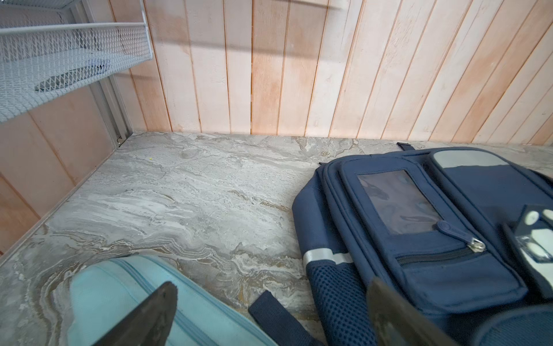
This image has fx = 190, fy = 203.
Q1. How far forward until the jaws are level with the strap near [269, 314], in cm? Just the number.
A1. 4.5

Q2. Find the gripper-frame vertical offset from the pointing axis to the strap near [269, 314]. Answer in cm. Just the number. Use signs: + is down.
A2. 9.5

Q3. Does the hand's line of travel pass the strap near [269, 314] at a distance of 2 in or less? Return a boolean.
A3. False

